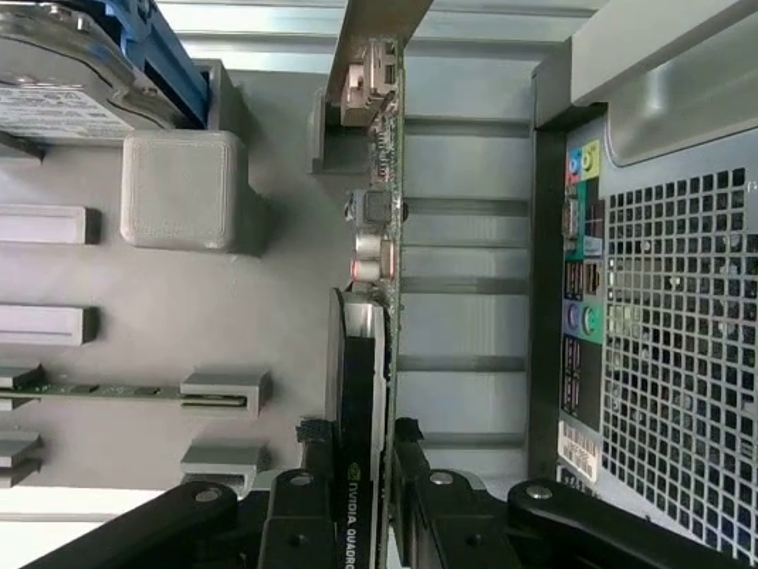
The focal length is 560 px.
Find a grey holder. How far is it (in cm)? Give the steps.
Pixel: (189, 200)
Opposite edges: (191, 250), (196, 133)
Size in pixels = √((196 - 191)² + (250 - 133)²) = 117 px
Physical size ≈ 2.8 cm
Depth = focal length × physical size / size in pixels = 560 × 2.8 / 117 = 13.4 cm
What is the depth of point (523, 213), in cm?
28.2
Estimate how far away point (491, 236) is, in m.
0.28
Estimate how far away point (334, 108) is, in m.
0.23
